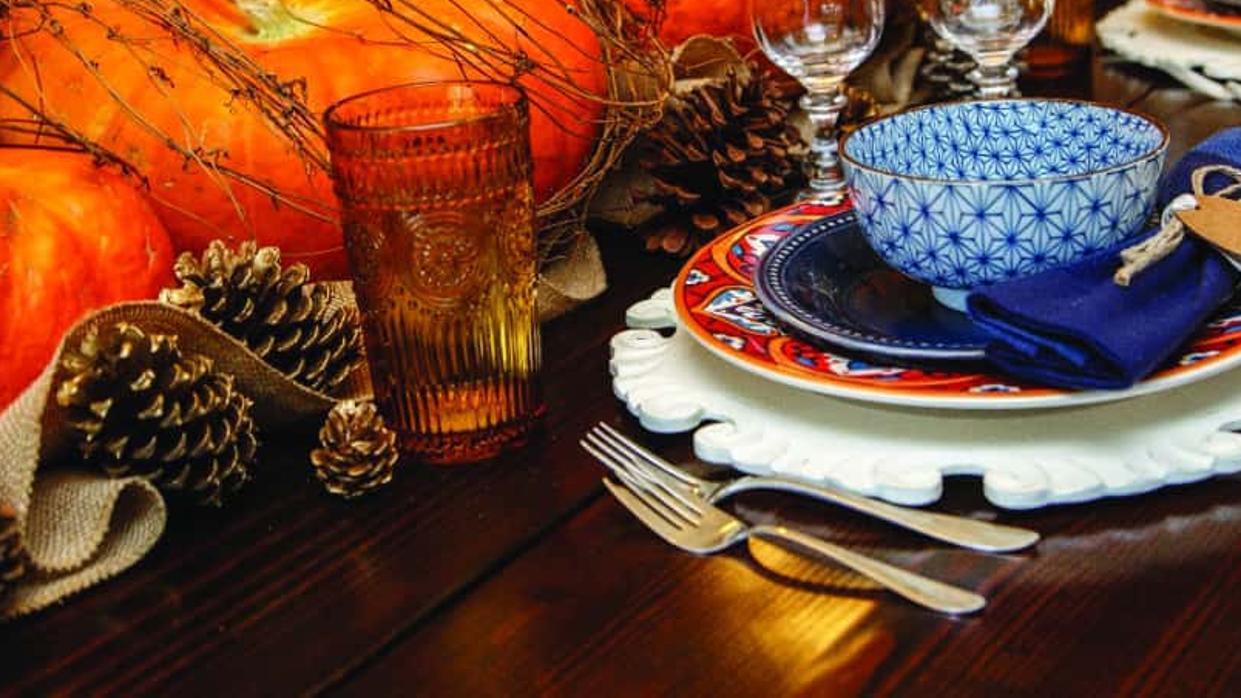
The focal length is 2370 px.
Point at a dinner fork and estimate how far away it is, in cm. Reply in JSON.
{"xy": [715, 493], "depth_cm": 99.7}
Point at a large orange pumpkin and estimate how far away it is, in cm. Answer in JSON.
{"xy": [289, 50], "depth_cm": 122.2}
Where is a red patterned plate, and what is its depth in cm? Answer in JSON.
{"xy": [922, 388], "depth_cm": 100.8}
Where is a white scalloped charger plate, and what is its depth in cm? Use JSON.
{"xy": [988, 442], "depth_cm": 101.0}
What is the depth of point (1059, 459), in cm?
99.3
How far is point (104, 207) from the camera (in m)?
1.092
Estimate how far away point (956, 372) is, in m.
1.032
